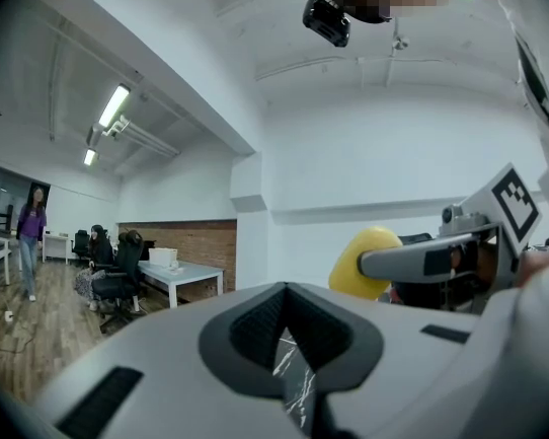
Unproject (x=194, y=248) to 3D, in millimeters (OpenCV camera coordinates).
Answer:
(-1252, 472, 2287)

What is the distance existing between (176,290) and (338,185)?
9.746ft

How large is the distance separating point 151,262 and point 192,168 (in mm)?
1570

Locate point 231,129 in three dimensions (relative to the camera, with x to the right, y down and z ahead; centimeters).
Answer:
(-40.3, -80.9, 123.3)

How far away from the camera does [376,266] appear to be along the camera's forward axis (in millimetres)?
108

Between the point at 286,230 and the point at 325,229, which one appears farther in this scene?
the point at 286,230

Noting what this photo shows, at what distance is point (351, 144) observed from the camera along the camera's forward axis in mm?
1368

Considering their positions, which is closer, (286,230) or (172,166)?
(286,230)

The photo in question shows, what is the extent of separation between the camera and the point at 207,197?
2.119 meters

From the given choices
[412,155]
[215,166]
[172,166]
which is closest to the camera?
[412,155]

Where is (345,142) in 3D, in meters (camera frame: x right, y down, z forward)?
(0.752, -0.817, 1.395)

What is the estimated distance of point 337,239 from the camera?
1.459 meters

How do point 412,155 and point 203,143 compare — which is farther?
point 203,143

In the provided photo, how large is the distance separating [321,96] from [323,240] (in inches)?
71.84

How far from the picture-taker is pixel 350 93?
55.97 inches

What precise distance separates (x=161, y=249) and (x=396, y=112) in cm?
339.3

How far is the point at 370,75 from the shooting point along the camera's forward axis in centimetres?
120.5

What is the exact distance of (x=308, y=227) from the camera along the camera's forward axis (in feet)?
5.234

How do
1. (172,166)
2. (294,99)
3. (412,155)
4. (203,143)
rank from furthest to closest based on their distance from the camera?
(172,166) → (203,143) → (294,99) → (412,155)

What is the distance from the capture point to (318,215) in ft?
5.143

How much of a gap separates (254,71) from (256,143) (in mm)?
1032

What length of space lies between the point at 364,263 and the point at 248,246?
160.4cm

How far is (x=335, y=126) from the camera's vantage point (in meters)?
1.459
